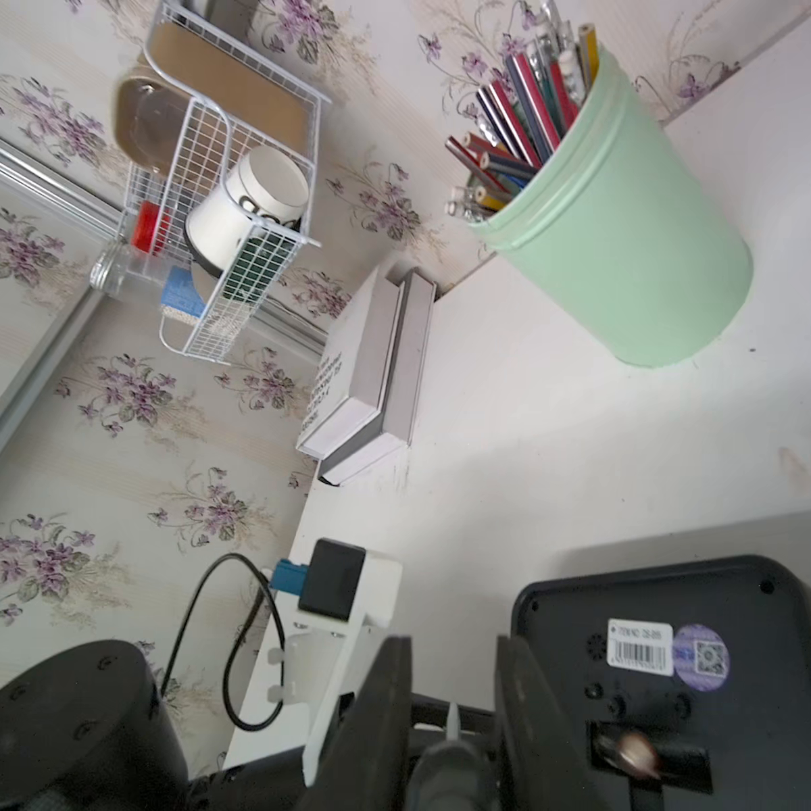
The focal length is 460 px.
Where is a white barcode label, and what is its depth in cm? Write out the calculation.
Pixel: (638, 640)
Opposite edges: (608, 644), (671, 649)
Apparent size = sqrt((671 - 608)^2 + (649 - 644)^2) = 63 px
Actual size: about 2.9 cm
Depth = focal length * actual size / apparent size = 460 * 2.9 / 63 = 21.2 cm
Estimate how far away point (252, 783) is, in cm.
19.8
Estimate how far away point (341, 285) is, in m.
0.740
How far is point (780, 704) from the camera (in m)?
0.163
